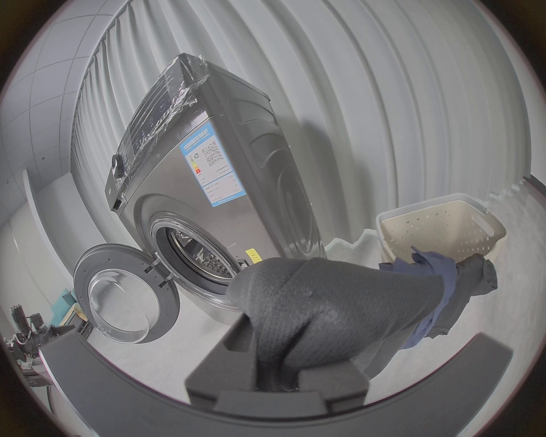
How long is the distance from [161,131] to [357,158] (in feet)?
2.51

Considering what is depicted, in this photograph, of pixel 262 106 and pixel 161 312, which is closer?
pixel 262 106

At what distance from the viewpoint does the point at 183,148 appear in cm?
18.5

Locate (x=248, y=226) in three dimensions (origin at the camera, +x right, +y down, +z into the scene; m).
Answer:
(-0.039, 0.013, 0.232)

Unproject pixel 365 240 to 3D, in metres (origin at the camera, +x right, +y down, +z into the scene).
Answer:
(0.542, 0.132, 0.783)

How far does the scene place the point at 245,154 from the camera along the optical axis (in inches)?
8.15

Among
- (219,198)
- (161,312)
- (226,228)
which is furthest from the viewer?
(161,312)

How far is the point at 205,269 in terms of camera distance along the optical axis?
0.54 m

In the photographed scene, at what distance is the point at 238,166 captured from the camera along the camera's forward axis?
18.7 cm

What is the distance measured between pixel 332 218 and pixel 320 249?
0.33 m

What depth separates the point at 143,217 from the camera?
345mm

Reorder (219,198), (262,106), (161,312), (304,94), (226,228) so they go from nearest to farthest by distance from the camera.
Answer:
(219,198) → (226,228) → (262,106) → (161,312) → (304,94)

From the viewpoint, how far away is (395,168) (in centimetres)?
57.6

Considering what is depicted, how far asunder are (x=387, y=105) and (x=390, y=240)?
1.949 feet

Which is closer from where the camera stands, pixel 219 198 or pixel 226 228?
pixel 219 198

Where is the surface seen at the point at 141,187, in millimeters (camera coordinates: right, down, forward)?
(-292, -67, 257)

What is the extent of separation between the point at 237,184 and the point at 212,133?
0.07 m

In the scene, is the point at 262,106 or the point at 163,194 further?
the point at 262,106

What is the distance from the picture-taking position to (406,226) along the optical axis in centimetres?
39.2

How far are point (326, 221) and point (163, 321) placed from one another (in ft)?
3.06

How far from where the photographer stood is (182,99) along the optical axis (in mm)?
134

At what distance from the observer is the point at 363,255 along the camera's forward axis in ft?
2.30

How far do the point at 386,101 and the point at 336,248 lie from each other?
81.3cm
